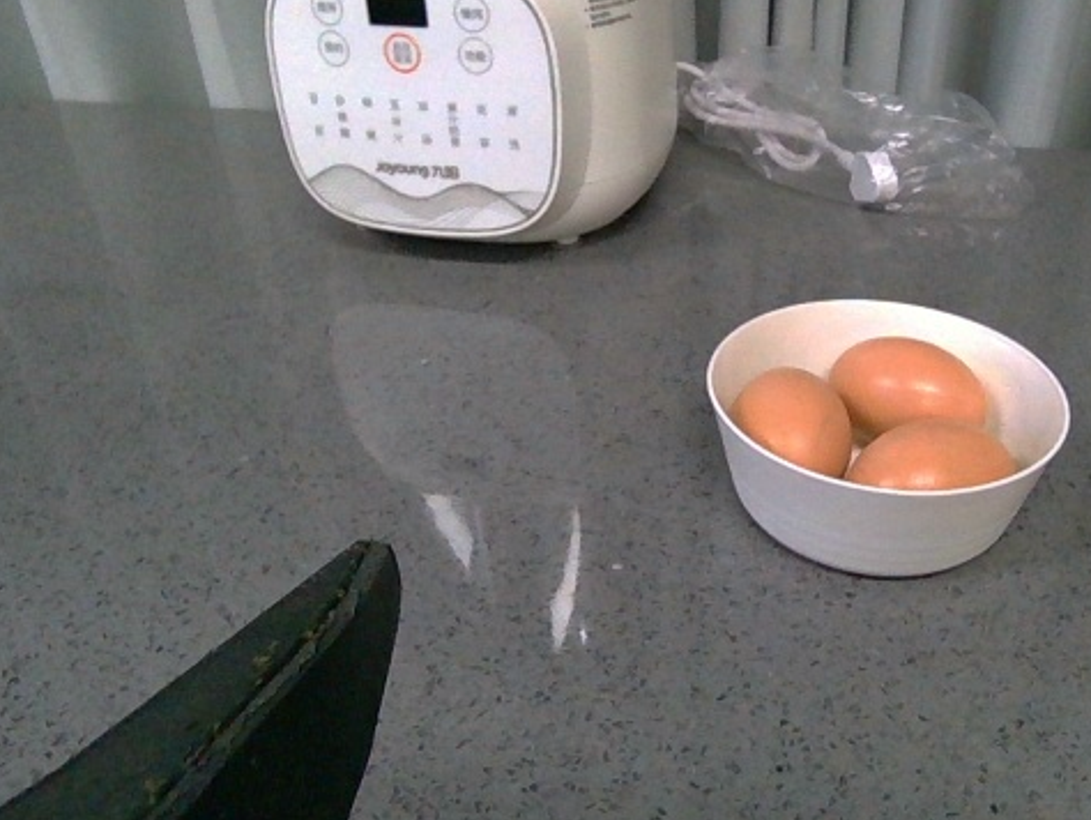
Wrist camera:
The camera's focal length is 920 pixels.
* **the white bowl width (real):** 106mm
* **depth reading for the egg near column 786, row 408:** 300mm
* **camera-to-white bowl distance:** 272mm
